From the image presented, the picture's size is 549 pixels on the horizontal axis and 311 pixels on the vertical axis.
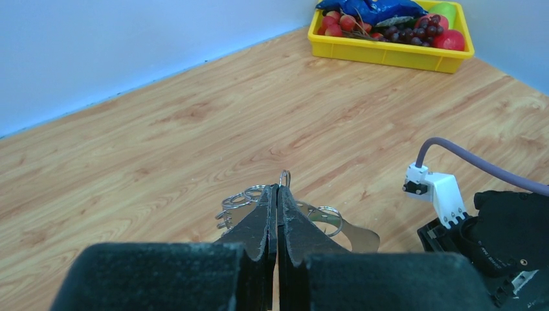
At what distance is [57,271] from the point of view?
413 mm

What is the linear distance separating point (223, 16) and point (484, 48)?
68.8 cm

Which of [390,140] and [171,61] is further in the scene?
[171,61]

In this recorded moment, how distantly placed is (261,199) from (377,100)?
0.56m

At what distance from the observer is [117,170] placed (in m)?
0.52

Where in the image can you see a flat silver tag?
(353, 234)

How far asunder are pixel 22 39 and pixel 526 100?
1019 millimetres

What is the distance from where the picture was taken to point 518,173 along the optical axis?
1.620 feet

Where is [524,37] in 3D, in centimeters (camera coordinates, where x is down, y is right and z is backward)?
(-28.5, 57.8, -65.3)

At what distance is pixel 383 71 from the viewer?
0.67m

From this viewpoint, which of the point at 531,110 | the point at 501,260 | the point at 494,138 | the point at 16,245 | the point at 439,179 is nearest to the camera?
the point at 501,260

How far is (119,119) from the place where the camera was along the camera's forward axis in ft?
1.96

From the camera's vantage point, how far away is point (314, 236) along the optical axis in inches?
3.26

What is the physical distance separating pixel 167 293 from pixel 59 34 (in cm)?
69.7

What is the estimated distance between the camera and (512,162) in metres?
0.51

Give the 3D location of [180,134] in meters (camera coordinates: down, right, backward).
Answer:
(-0.048, -0.200, -0.568)

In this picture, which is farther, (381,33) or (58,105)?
(381,33)

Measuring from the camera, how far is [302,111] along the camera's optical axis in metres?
0.60
